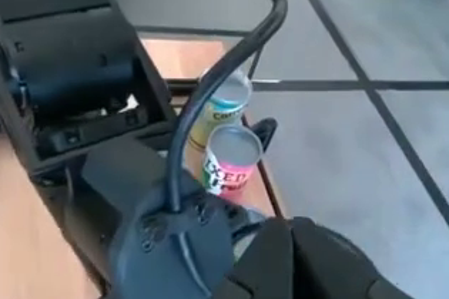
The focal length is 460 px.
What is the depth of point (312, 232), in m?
0.096
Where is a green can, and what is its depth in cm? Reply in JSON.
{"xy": [223, 113], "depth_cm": 57.2}
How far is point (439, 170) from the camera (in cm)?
217.5
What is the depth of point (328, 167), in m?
2.002
